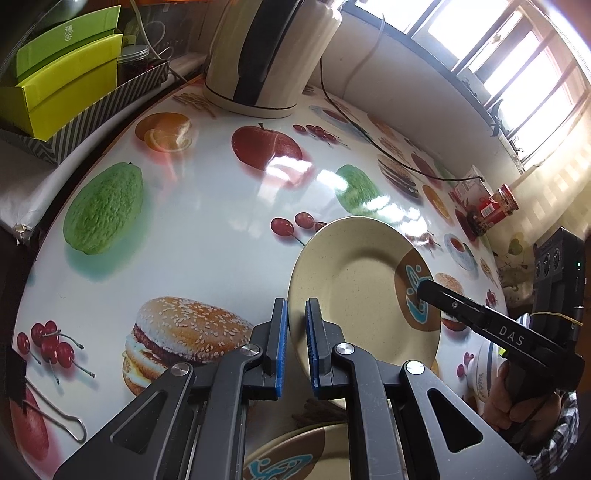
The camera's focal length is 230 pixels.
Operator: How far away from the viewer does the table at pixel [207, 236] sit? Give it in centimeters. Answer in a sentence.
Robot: The camera sees the table at pixel [207, 236] at a depth of 16.2 cm.
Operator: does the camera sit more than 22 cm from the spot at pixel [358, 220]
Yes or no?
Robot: No
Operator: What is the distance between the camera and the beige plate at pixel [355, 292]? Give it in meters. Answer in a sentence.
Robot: From the viewpoint of this photo, the beige plate at pixel [355, 292] is 0.150 m away.
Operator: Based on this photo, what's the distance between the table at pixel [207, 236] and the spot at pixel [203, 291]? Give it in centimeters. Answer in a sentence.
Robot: Taking depth into account, the table at pixel [207, 236] and the spot at pixel [203, 291] are 4.2 cm apart.
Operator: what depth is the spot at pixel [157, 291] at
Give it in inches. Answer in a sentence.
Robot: The spot at pixel [157, 291] has a depth from the camera of 5.1 in.
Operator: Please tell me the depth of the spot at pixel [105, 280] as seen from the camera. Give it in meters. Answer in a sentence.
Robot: Measured from the camera, the spot at pixel [105, 280] is 0.116 m away.
